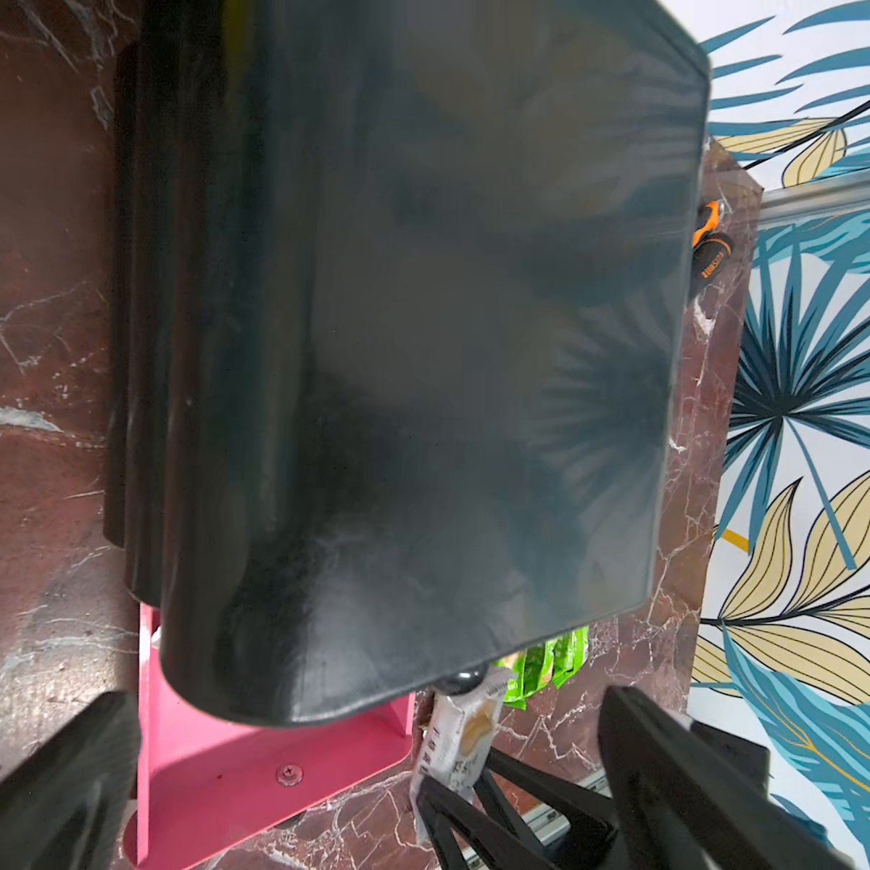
The side offset from the fingertips to the green packet near (550, 663) works out to 16.7 cm to the right.
Only counting the approach direction, the green packet near (550, 663) is forward of the fingertip plane by 24.4 cm.
